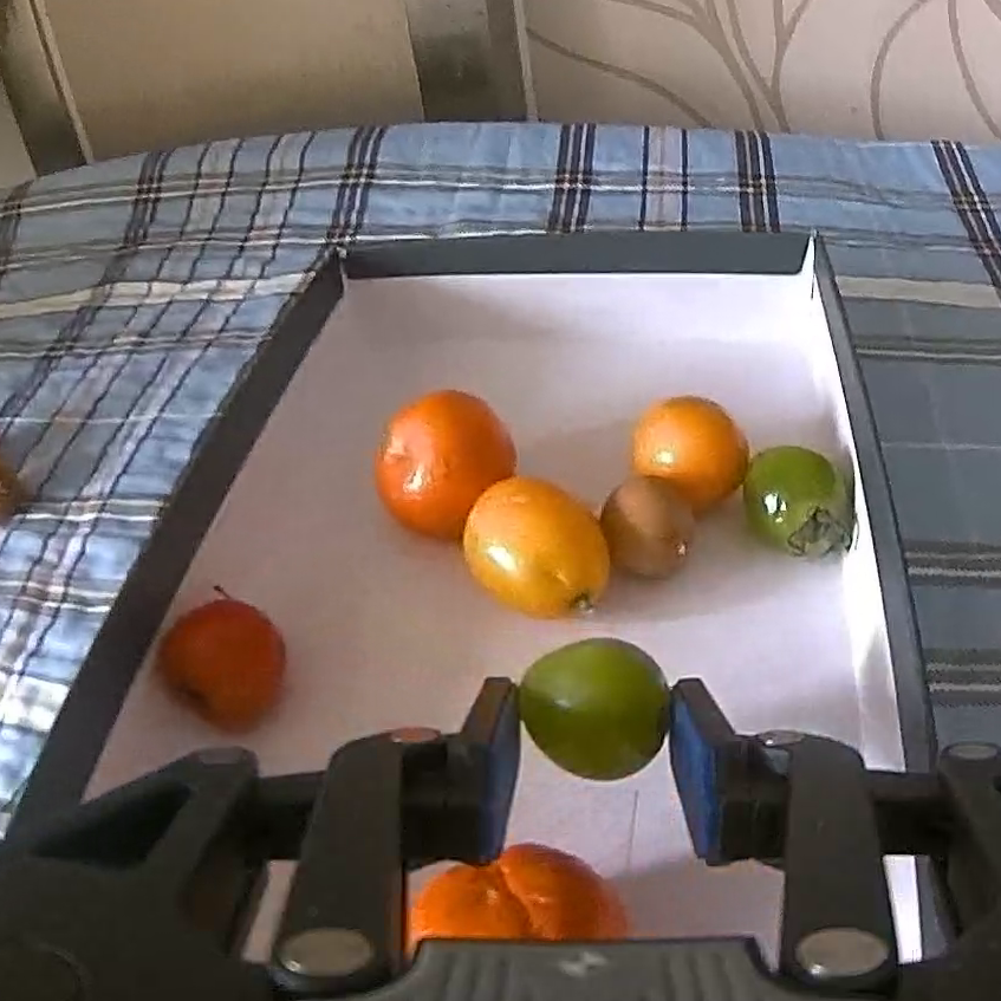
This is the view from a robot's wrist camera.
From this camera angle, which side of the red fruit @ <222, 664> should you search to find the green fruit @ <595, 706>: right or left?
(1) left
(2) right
2

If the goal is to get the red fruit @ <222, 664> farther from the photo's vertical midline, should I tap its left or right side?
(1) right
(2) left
1

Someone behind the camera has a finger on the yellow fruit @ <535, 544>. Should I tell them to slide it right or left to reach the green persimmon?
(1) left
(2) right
2

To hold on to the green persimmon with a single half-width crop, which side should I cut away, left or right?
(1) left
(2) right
1

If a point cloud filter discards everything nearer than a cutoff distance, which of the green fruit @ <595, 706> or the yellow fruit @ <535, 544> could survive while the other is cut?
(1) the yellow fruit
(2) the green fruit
1

